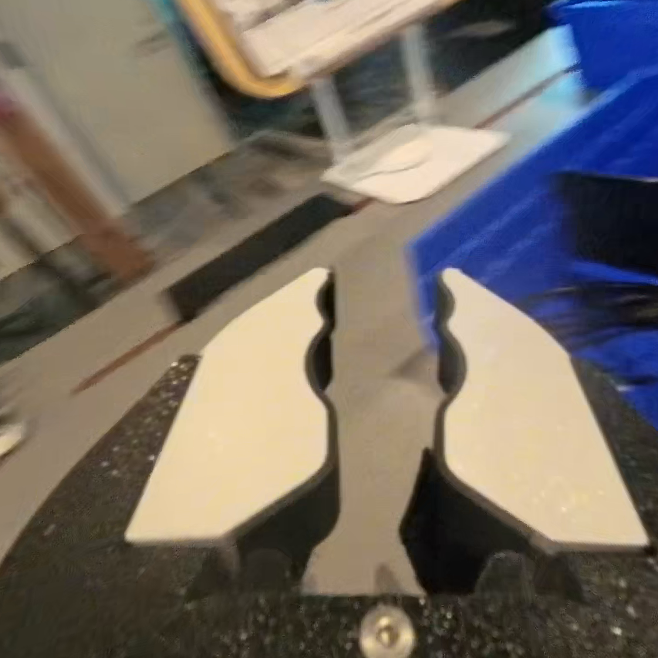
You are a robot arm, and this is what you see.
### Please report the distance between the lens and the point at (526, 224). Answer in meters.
0.306 m

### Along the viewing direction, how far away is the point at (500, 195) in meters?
0.289 m

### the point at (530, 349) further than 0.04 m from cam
yes

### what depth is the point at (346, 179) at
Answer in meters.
0.642 m

